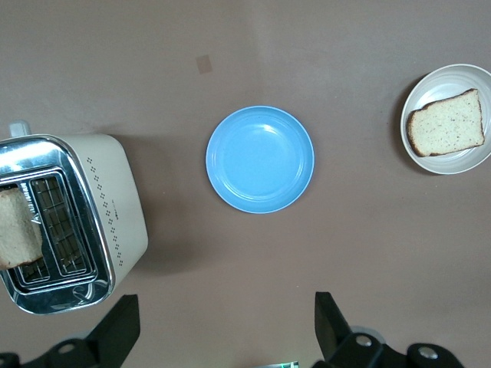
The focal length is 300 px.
[request] Before grasping, the arm should get the toaster into the image centre. Should the camera yaw right or left?
[reply] left
[request] In the camera image, which side of the toaster, left or right, is the one farther from the gripper?
[reply] left
